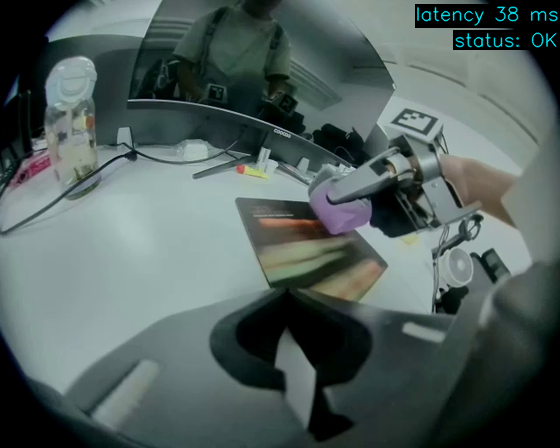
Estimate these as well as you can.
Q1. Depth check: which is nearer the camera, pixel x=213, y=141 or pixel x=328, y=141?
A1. Pixel x=213, y=141.

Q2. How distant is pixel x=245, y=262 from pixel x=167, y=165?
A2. 254mm.

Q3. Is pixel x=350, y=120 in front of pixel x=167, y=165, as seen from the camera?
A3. Nope.

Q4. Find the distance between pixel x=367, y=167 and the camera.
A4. 131mm.

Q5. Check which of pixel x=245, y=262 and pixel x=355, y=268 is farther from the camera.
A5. Pixel x=355, y=268.

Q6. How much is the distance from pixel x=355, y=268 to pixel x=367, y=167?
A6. 140mm.

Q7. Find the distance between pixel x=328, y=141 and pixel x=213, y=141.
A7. 313mm.

